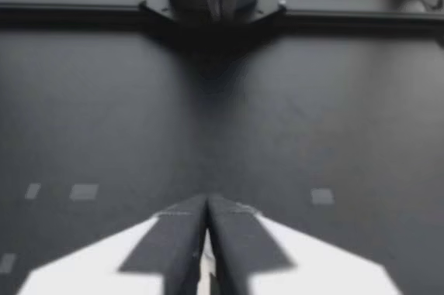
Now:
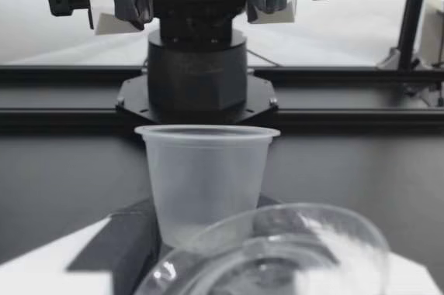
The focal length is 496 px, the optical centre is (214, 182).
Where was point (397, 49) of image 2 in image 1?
out of view
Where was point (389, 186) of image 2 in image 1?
[377, 87]
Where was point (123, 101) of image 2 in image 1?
[145, 0]
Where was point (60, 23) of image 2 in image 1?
out of view
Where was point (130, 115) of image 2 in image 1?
[152, 14]
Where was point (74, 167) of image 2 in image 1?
[106, 63]
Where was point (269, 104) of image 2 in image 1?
[278, 5]
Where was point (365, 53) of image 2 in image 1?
out of view
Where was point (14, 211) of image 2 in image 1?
[61, 101]
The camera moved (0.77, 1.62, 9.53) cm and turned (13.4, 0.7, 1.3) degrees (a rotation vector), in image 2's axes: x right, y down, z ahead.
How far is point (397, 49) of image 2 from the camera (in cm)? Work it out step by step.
In image 1: out of view, so can't triangulate
Depth by eye: about 74.5 cm
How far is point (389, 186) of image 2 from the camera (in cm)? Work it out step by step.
In image 1: (377, 87)
Lens distortion: small
Corrected for the turn = (377, 87) rotated by (-13.4, -0.7, -1.3) degrees = (367, 201)
Parallax in x = 367 - 389 = -22 px
Pixels from centre = 367 - 214 = 153 px
Depth = (focal length * move right - pixels from centre * move ahead) / parallax = (496 * 0.77 - 153 * 9.53) / (-22) = (381.92 - 1458.09) / (-22) = -1076.17 / (-22) = 48.9 cm
